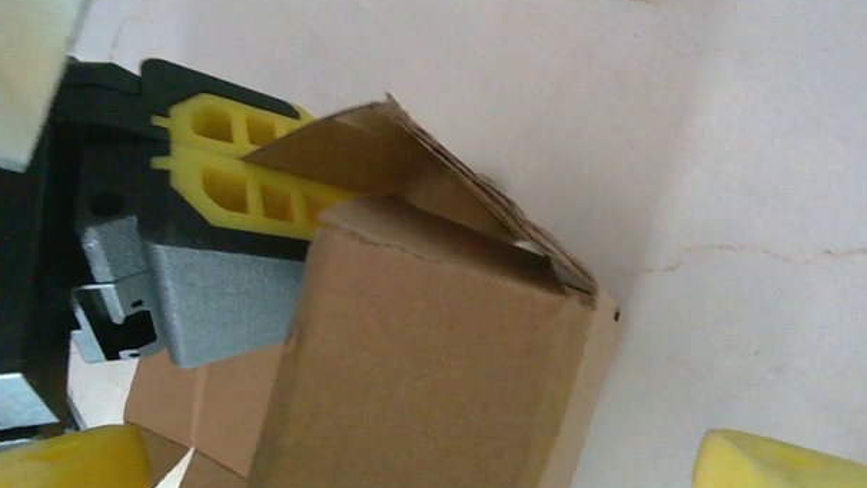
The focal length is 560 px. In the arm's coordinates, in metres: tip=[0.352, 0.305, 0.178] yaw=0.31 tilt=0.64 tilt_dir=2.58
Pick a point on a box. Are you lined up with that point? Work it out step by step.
Box: at (447, 354)
Going straight down, the gripper lands at: (426, 451)
Error right in the image ~ 0.003 m
Error up in the image ~ 0.017 m
Image right, in the arm's axes = (cos(yaw), sin(yaw)) = (cos(0.31), sin(0.31)) = (0.952, 0.305)
Image up, in the arm's axes = (-sin(yaw), cos(yaw)) = (-0.305, 0.952)
Move = error right * image right + error up * image up = 0.003 * (0.952, 0.305) + 0.017 * (-0.305, 0.952) = (-0.002, 0.017) m
Target = tip + move = (0.352, 0.305) + (-0.002, 0.017) = (0.350, 0.322) m
Distance to move = sqrt((-0.002)**2 + 0.017**2) = 0.017 m
Lined up (within 0.02 m)? 0.017 < 0.02, so yes
